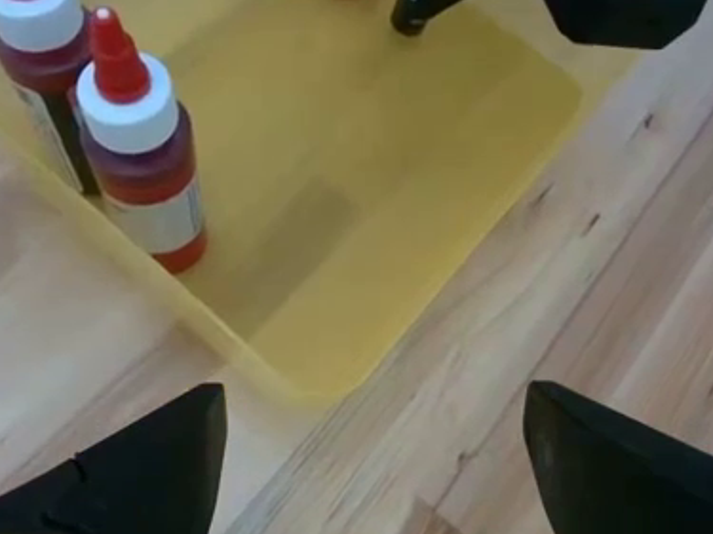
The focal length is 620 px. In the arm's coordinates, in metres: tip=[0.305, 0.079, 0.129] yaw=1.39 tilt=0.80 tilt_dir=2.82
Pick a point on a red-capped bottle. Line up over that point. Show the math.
Red-capped bottle: pixel (135, 116)
Going straight down, the gripper lands at: (300, 511)
Gap right in the image ~ -0.058 m
Gap up in the image ~ 0.090 m
Image right, in the arm's axes = (cos(yaw), sin(yaw)) = (cos(1.39), sin(1.39)) = (0.180, 0.984)
Image up, in the arm's axes = (-sin(yaw), cos(yaw)) = (-0.984, 0.180)
Move = gap right * image right + gap up * image up = -0.058 * (0.180, 0.984) + 0.090 * (-0.984, 0.180) = (-0.099, -0.041) m
New position = tip + move = (0.305, 0.079) + (-0.099, -0.041) = (0.206, 0.038) m
Distance to move = sqrt((-0.099)**2 + (-0.041)**2) = 0.107 m
Lined up before moving (within 0.02 m)? 0.107 >= 0.02, so no
